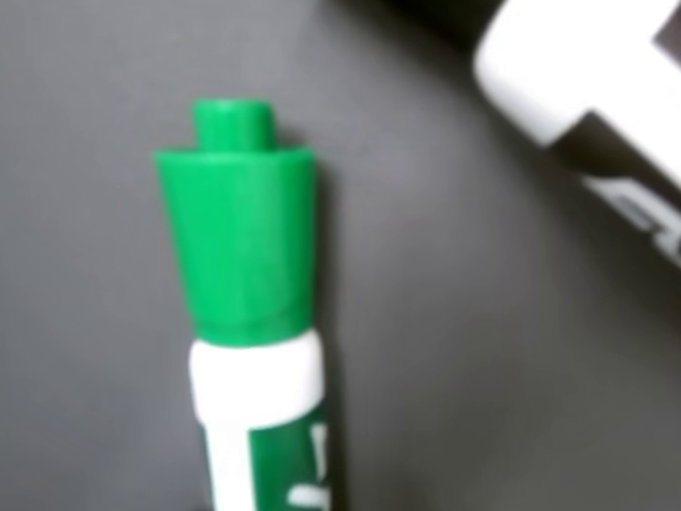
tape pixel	no tape in this image
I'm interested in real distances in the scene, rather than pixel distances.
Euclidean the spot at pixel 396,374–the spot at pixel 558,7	5.9 cm
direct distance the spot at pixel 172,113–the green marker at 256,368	4.4 cm
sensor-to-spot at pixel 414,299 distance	8.0 cm
